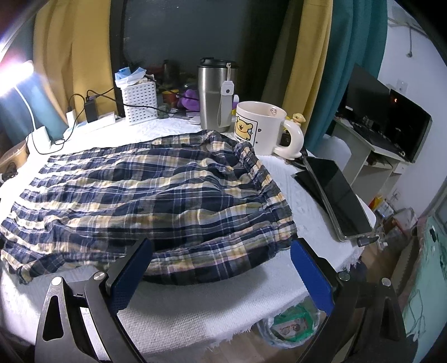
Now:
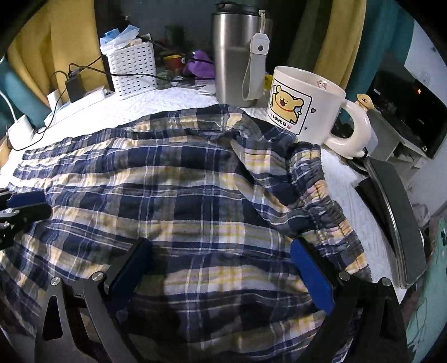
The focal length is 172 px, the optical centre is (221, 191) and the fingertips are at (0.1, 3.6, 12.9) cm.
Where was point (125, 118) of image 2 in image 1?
[137, 139]
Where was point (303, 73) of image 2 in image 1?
[259, 104]
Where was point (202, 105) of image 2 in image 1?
[191, 131]
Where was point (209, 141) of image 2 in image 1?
[193, 150]
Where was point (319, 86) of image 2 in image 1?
[270, 113]
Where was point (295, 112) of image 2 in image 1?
[248, 132]
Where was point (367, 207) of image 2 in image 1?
[303, 188]
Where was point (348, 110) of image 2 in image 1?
[286, 126]
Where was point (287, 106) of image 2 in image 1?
[243, 129]
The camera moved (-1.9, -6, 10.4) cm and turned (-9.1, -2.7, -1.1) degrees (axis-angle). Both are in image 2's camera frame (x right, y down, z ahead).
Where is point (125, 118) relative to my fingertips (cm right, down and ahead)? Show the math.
Match in image 1: (137, 139)
Lens distortion: too large to triangulate
Depth by eye ≈ 23.4 cm
Right of the camera ≈ -15.9 cm
Down from the camera ≈ -12.1 cm
Offset = (right, down, depth) - fingertips = (-15.9, -12.1, 23.4) - (0.1, 3.6, 12.9) = (-16.0, -15.7, 10.5) cm
If I closed now, would that point be between the fingertips? no
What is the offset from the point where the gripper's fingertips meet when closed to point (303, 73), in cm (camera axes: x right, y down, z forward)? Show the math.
Match in image 1: (259, 104)
Lens distortion: too large to triangulate
Depth by eye ≈ 18.8 cm
Right of the camera ≈ 12.1 cm
Down from the camera ≈ -17.5 cm
Offset = (right, down, depth) - fingertips = (12.1, -17.5, 18.8) - (0.1, 3.6, 12.9) = (12.0, -21.1, 5.9) cm
If I closed now, would that point be between the fingertips? no
